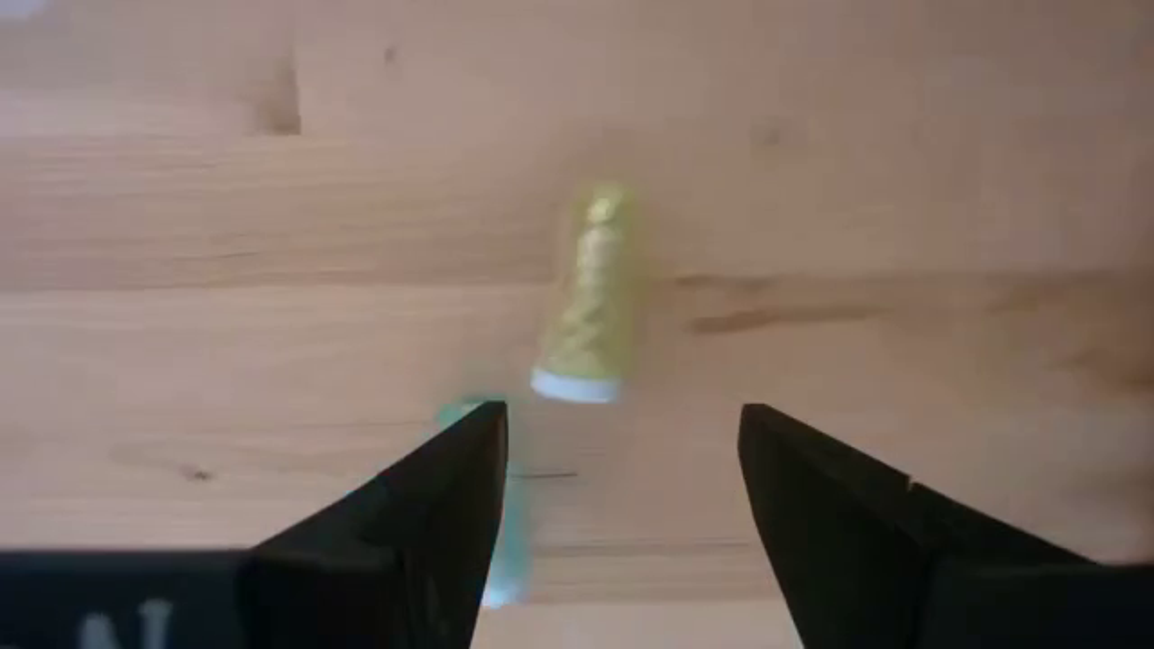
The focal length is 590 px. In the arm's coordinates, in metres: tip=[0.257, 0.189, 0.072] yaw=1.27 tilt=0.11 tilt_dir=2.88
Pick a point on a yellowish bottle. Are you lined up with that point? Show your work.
Yellowish bottle: at (592, 296)
Spot straight below the gripper: (609, 321)
Error right in the image: about -0.006 m
Error up in the image: about 0.008 m
Image right, in the arm's axes = (cos(yaw), sin(yaw)) = (cos(1.27), sin(1.27)) = (0.296, 0.955)
Image up, in the arm's axes = (-sin(yaw), cos(yaw)) = (-0.955, 0.296)
Move = error right * image right + error up * image up = -0.006 * (0.296, 0.955) + 0.008 * (-0.955, 0.296) = (-0.009, -0.003) m
New position = tip + move = (0.257, 0.189) + (-0.009, -0.003) = (0.248, 0.186) m
Distance to move = sqrt((-0.009)^2 + (-0.003)^2) = 0.009 m
Lined up (within 0.02 m)? 0.009 < 0.02, so yes
